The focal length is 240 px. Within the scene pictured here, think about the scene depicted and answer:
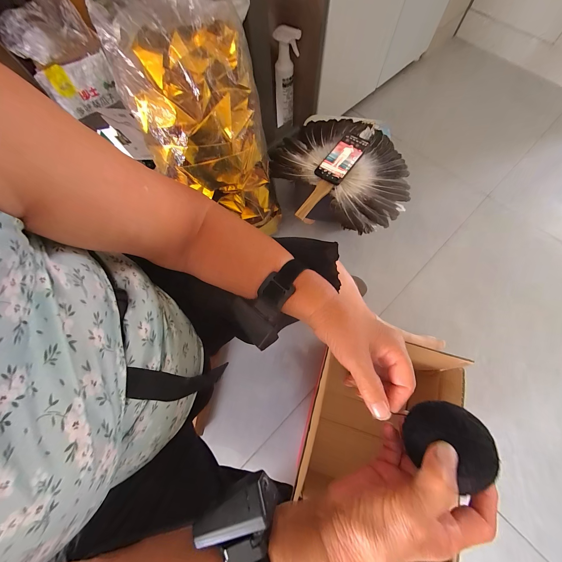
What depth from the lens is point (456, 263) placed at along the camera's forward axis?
2.519ft

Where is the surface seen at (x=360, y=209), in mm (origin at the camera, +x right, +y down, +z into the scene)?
(197, -177, 592)

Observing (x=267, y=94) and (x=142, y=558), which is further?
(x=267, y=94)

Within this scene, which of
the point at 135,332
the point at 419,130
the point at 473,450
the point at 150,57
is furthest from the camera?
the point at 419,130

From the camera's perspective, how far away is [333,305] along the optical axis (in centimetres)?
25.7

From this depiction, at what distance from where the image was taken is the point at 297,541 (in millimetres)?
190

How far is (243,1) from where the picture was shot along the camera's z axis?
18.82 inches

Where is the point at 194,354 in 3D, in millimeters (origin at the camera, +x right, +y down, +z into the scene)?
(-115, 98, 321)

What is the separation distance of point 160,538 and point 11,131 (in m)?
0.34

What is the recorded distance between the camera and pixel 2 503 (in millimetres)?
140

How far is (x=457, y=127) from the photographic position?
1058 millimetres

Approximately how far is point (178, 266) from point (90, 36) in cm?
99.1

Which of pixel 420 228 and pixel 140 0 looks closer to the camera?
pixel 140 0

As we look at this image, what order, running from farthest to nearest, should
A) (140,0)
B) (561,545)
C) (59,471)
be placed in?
1. (561,545)
2. (140,0)
3. (59,471)

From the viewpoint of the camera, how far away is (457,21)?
1120 millimetres

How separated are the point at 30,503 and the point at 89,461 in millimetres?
33

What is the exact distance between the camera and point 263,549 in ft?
0.61

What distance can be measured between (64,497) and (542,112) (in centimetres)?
182.1

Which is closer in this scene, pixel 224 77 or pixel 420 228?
pixel 224 77

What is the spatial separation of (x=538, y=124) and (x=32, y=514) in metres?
1.82

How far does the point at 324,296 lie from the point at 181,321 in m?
0.19

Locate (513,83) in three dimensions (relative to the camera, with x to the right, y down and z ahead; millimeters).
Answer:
(1012, -860, 1042)

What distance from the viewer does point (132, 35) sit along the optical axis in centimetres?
40.7
